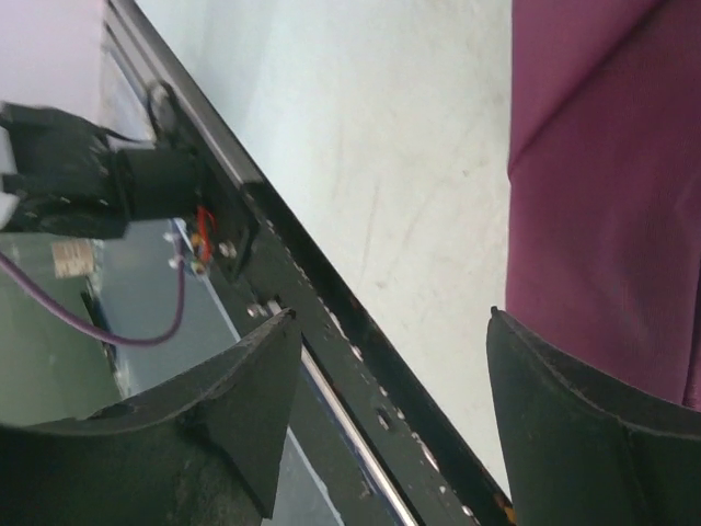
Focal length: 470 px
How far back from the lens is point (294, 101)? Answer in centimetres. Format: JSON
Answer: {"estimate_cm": 31.9}
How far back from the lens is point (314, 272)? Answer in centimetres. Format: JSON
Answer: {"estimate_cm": 33.8}
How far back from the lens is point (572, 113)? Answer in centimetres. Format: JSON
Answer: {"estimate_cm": 17.5}
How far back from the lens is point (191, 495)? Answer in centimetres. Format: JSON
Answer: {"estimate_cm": 7.1}
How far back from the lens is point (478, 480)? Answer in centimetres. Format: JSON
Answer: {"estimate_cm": 24.5}
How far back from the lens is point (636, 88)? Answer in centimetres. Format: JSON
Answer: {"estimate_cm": 15.6}
